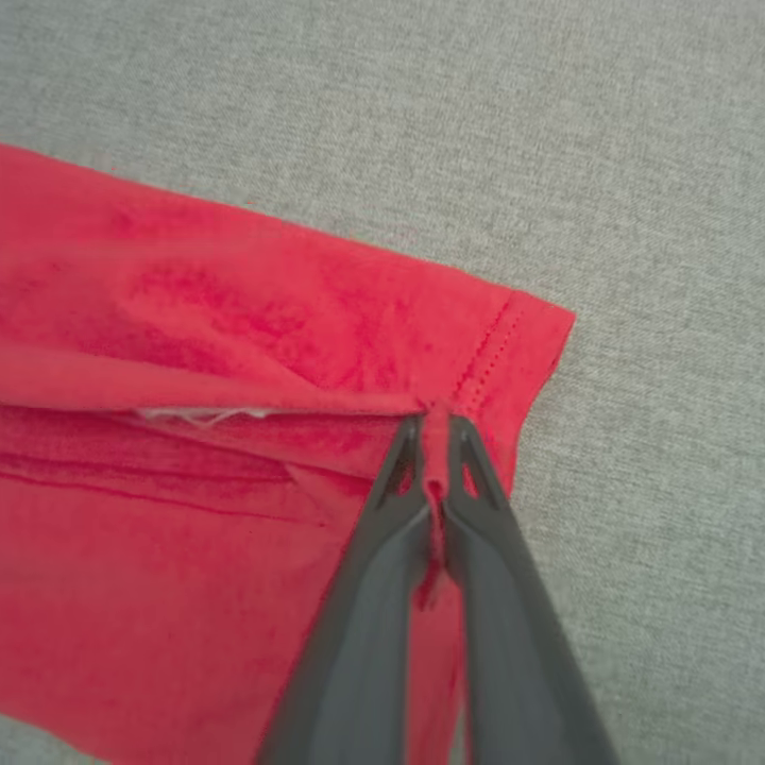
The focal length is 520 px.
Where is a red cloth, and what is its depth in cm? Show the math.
Position in the image: (65, 556)
Endpoints: (14, 716), (157, 190)
Apparent size = √((157 − 14)² + (716 − 190)²) = 545 px
Actual size ≈ 14.1 cm
Depth = focal length × actual size ÷ apparent size = 520 × 14.1 ÷ 545 = 13.5 cm
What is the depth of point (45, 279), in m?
0.14
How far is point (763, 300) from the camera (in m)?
0.15
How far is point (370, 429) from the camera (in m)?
0.13
